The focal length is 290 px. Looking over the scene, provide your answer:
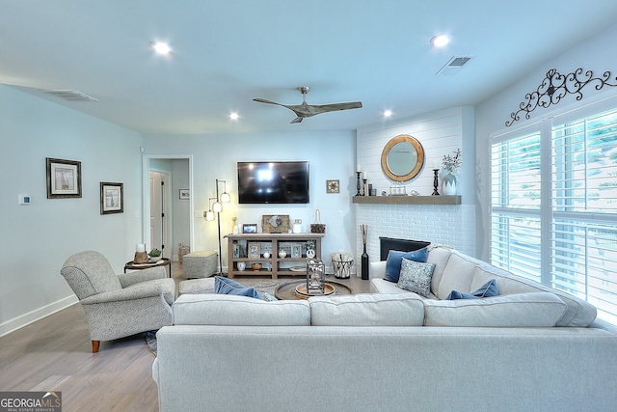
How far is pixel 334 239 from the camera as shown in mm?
5391

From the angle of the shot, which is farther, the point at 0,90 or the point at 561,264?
the point at 0,90

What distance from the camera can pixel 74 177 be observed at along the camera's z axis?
13.0ft

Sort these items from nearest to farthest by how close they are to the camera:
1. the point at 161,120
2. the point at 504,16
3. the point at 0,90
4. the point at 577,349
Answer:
the point at 577,349 < the point at 504,16 < the point at 0,90 < the point at 161,120

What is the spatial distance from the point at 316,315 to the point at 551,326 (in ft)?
3.97

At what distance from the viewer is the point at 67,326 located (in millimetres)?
3209

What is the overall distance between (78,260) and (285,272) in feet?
10.2

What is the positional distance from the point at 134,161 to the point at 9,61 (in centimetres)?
281

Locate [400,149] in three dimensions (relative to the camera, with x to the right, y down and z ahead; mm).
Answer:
(1482, -915, 4625)

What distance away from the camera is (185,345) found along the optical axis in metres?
1.43

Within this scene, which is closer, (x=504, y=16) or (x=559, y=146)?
(x=504, y=16)

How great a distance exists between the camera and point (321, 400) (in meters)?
1.43

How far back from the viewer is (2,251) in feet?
10.0

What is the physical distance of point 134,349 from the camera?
2.70 meters

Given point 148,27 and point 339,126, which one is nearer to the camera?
point 148,27

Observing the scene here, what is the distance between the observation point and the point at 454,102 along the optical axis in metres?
3.85

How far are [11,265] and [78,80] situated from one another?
2.15 meters

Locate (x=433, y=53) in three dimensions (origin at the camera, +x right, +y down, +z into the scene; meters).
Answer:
(1.08, -1.32, 2.49)

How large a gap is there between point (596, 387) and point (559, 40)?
2.49 metres

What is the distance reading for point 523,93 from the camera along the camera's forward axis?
3.07 meters

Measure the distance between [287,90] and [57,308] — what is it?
13.0 feet

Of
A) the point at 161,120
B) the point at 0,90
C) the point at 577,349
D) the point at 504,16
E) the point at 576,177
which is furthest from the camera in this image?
the point at 161,120

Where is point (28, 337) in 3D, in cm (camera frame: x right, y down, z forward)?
(-289, 135, 296)
